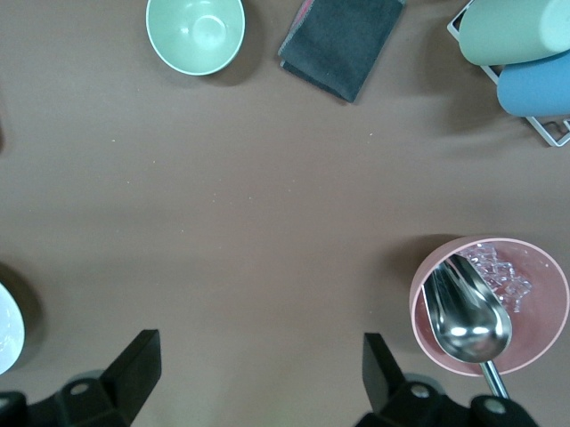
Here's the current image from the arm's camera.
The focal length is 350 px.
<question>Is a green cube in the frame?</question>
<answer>No</answer>
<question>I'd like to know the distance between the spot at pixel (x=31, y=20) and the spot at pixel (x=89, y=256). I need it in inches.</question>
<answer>13.5</answer>
